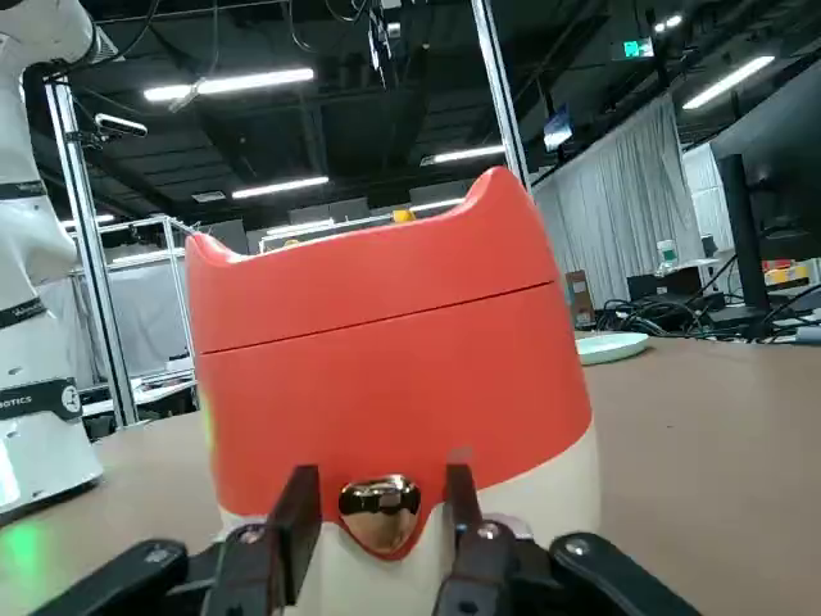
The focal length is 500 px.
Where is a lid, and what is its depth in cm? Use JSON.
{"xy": [366, 268], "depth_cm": 15.9}
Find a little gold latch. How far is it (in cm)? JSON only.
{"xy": [381, 504], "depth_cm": 15.0}
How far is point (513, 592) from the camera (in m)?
0.089
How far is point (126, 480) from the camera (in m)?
0.647
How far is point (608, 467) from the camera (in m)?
0.378
